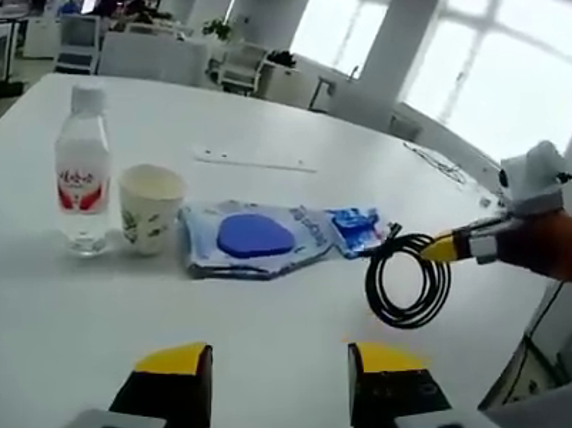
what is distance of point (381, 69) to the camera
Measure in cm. About 288.4 centimeters from the camera.
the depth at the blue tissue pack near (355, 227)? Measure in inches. Around 19.0 inches.
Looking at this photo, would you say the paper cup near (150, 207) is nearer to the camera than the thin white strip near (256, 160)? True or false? True
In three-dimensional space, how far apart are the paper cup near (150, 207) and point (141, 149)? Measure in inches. It comes to 11.2 inches.
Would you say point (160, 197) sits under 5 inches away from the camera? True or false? False
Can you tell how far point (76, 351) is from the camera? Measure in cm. 18.5 centimeters or so.
